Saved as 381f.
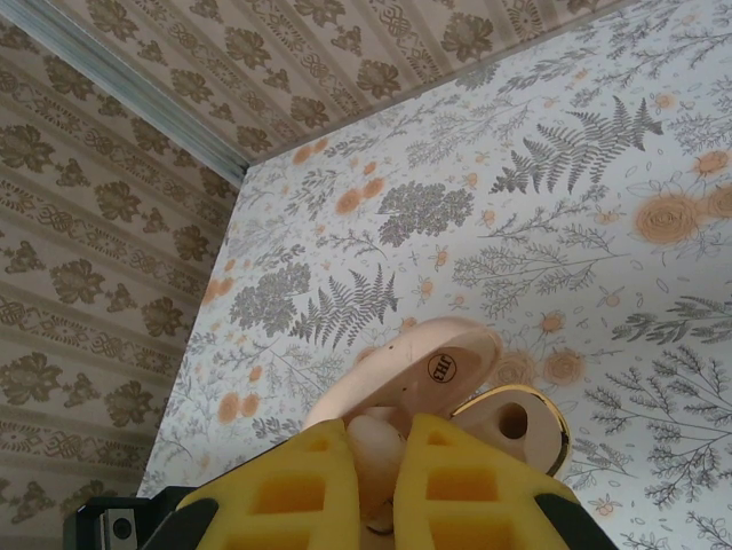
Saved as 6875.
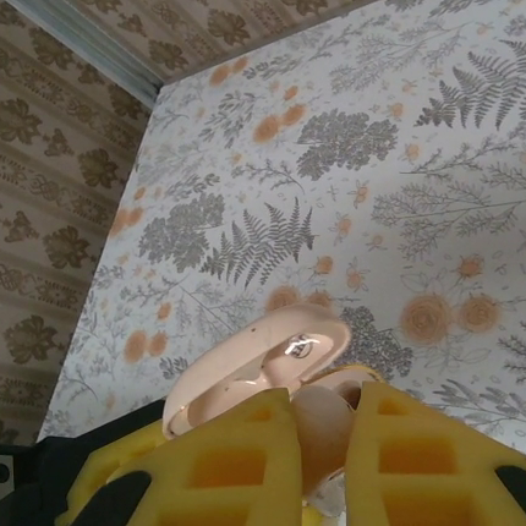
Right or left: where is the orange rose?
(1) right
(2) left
(1) right

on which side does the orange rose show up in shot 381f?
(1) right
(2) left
(1) right

